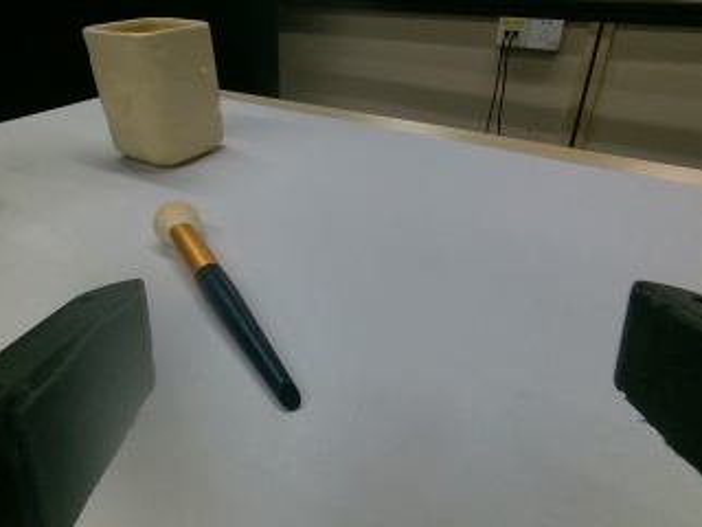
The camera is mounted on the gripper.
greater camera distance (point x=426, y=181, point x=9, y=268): point x=426, y=181
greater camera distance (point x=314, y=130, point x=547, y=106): point x=547, y=106
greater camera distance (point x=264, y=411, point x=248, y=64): point x=248, y=64
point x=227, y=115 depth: 0.542 metres
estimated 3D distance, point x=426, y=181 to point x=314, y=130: 0.165 metres
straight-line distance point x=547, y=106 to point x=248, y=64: 0.870 metres
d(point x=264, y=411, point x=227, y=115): 0.431 metres
